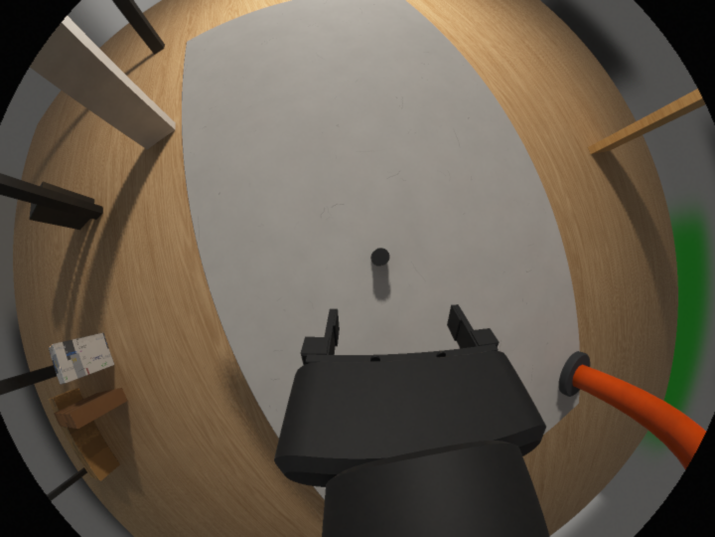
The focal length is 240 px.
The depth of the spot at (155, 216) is 85.6 cm.
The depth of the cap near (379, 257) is 27.1 cm.
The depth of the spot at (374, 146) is 29.5 cm.
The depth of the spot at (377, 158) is 29.4 cm.
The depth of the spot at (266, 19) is 29.5 cm.
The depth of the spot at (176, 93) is 87.6 cm.
